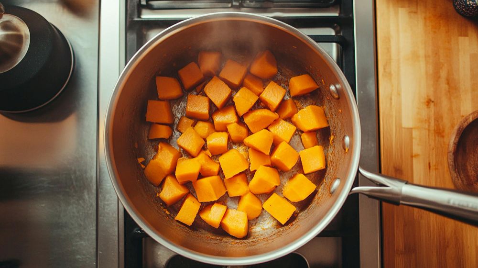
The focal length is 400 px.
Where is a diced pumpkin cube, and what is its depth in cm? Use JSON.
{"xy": [310, 118], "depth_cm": 36.7}
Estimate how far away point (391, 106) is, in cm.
34.5
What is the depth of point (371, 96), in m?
0.35
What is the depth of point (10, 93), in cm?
33.9
